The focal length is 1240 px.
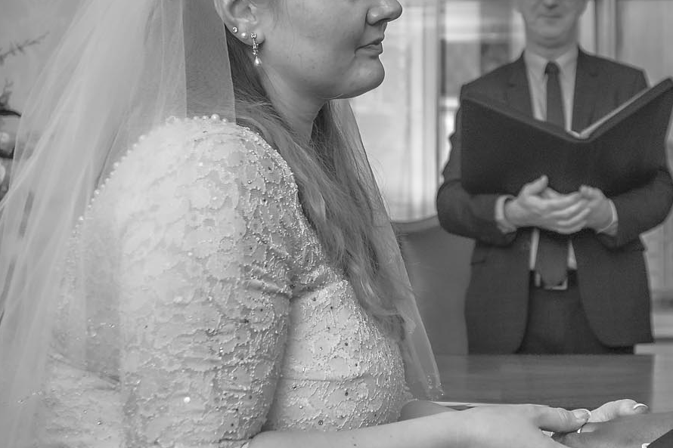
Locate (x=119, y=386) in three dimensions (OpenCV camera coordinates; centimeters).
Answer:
(-26, 20, 155)

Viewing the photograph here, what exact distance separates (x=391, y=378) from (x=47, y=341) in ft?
1.42

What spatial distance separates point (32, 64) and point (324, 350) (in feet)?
15.1

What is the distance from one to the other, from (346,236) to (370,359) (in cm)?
19

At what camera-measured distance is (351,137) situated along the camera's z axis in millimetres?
2073

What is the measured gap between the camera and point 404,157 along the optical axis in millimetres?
5946

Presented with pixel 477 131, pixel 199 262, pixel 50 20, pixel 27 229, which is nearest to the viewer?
pixel 199 262

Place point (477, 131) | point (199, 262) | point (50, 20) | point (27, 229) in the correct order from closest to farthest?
point (199, 262), point (27, 229), point (477, 131), point (50, 20)

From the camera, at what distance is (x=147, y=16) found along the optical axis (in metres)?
1.69

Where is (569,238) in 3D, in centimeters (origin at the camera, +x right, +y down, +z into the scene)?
(72, 4, 378)

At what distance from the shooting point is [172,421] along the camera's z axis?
1366 millimetres

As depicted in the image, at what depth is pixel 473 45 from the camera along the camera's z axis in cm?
595

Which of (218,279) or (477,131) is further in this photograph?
(477,131)

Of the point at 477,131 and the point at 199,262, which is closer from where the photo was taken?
the point at 199,262

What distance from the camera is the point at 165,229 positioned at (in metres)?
1.40

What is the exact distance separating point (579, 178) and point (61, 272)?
2162mm

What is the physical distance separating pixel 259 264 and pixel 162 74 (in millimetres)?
364

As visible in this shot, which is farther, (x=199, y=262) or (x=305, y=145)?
(x=305, y=145)

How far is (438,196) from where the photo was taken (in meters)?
3.86

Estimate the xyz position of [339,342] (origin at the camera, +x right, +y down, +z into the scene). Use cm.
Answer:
(0, 15, 154)

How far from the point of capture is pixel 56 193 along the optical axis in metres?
1.69

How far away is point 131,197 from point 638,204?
251 cm
